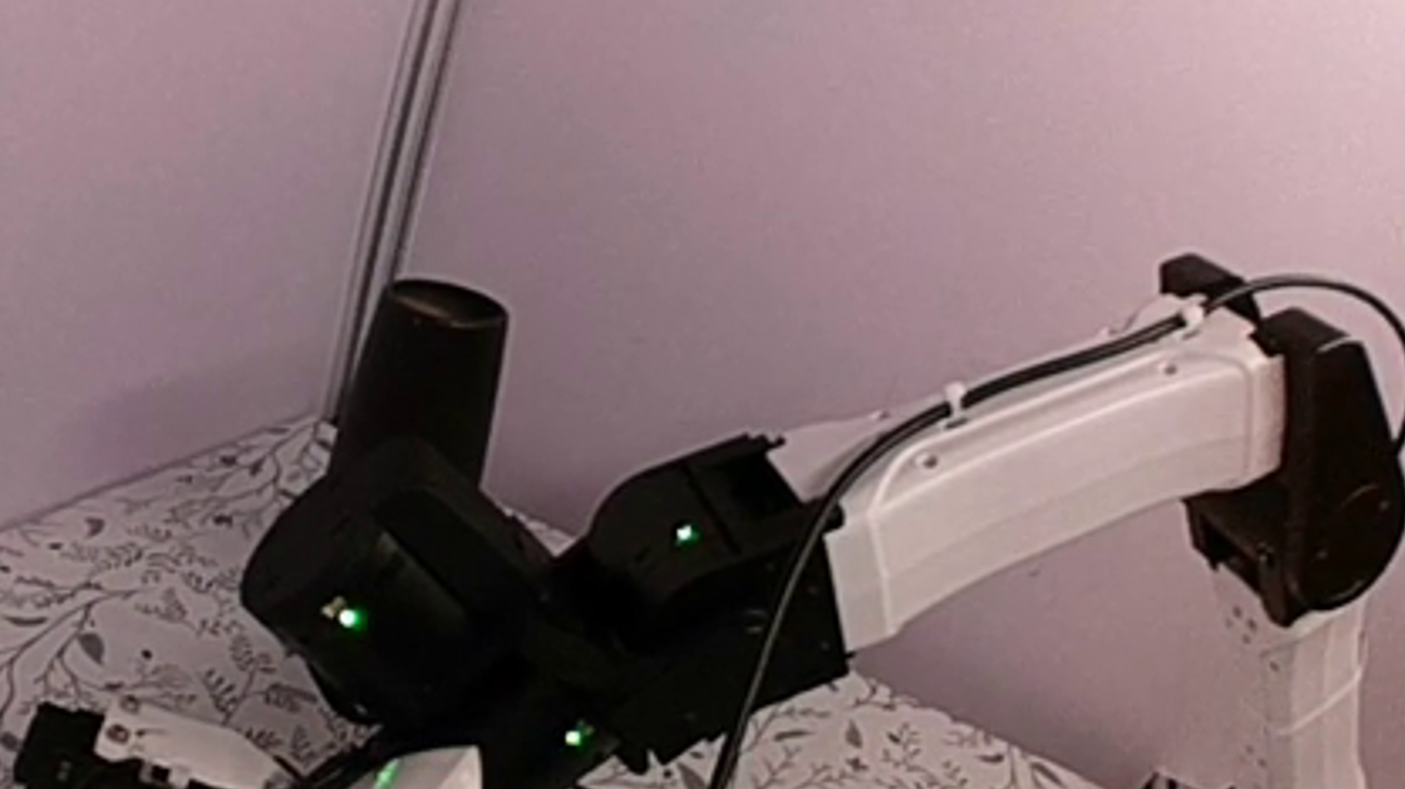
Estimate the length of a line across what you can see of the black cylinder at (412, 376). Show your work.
Physical span ≈ 7.5 cm
Opposite edges: (359, 368), (495, 389)
Apparent span = √((495 − 359)² + (389 − 368)²) = 138 px
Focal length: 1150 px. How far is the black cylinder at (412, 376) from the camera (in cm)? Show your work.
Depth = focal length × physical span / apparent span = 1150 × 7.5 / 138 = 62.5 cm
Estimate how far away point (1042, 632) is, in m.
0.79
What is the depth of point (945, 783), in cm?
71.3
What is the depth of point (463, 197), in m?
0.90
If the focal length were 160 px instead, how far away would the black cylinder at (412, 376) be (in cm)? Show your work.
Depth = focal length × physical span / apparent span = 160 × 7.5 / 138 = 8.7 cm
